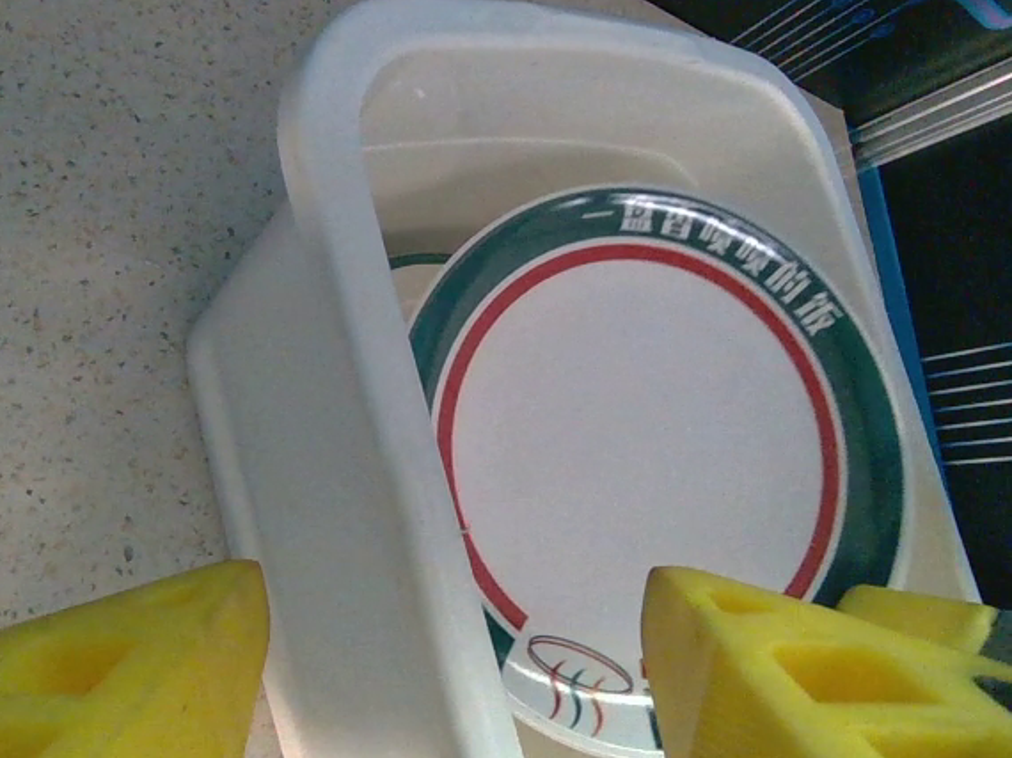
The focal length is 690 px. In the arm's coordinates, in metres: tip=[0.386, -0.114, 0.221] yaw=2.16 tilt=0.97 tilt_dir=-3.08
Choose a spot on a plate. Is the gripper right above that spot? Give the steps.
Plate: pixel (654, 393)
Spot straight below the gripper: (121, 580)
Gap right in the image ≈ 0.133 m
Gap up in the image ≈ 0.064 m
Image right, in the arm's axes = (cos(yaw), sin(yaw)) = (cos(2.16), sin(2.16)) = (-0.556, 0.831)
Image up, in the arm's axes = (-sin(yaw), cos(yaw)) = (-0.831, -0.556)
Move = gap right × image right + gap up × image up = 0.133 × (-0.556, 0.831) + 0.064 × (-0.831, -0.556) = (-0.127, 0.075) m
New position = tip + move = (0.386, -0.114) + (-0.127, 0.075) = (0.259, -0.039) m
Distance to move = √((-0.127)² + 0.075²) = 0.147 m
Lined up (within 0.02 m)? 0.147 ≥ 0.02, so no
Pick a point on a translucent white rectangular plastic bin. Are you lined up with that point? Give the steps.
Translucent white rectangular plastic bin: pixel (434, 114)
Spot straight below the gripper: (121, 580)
Gap right in the image ≈ 0.033 m
Gap up in the image ≈ 0.127 m
Image right, in the arm's axes = (cos(yaw), sin(yaw)) = (cos(2.16), sin(2.16)) = (-0.556, 0.831)
Image up, in the arm's axes = (-sin(yaw), cos(yaw)) = (-0.831, -0.556)
Move = gap right × image right + gap up × image up = 0.033 × (-0.556, 0.831) + 0.127 × (-0.831, -0.556) = (-0.124, -0.043) m
New position = tip + move = (0.386, -0.114) + (-0.124, -0.043) = (0.262, -0.157) m
Distance to move = √((-0.124)² + (-0.043)²) = 0.131 m
Lined up (within 0.02 m)? 0.131 ≥ 0.02, so no
